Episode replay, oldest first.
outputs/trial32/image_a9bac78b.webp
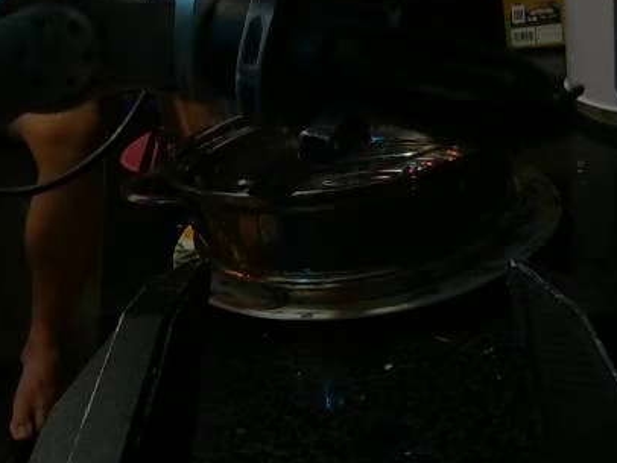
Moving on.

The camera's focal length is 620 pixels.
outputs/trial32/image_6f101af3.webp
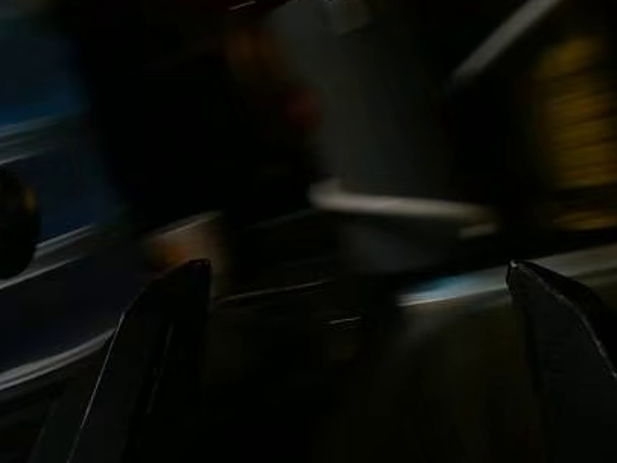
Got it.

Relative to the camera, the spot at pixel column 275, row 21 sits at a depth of 501 millimetres.
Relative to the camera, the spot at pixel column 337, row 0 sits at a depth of 455 millimetres.
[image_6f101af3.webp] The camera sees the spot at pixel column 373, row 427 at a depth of 374 millimetres.
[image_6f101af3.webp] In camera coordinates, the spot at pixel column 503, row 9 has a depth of 455 millimetres.
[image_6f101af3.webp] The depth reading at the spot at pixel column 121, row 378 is 78 millimetres.
